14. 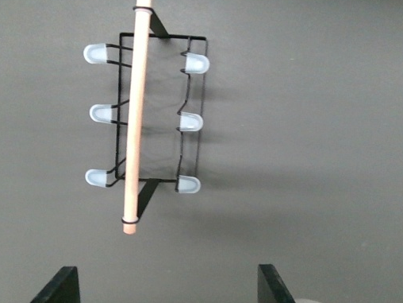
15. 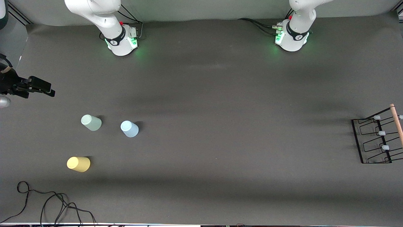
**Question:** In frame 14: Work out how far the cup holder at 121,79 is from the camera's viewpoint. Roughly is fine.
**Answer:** 484 millimeters.

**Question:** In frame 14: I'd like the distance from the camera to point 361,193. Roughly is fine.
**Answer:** 517 millimeters.

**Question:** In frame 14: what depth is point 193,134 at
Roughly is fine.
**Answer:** 499 millimeters.

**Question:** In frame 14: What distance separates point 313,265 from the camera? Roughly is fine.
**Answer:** 539 millimeters.

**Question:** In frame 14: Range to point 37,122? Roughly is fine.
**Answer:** 493 millimeters.

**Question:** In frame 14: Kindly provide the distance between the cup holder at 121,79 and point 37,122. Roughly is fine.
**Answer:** 156 millimeters.

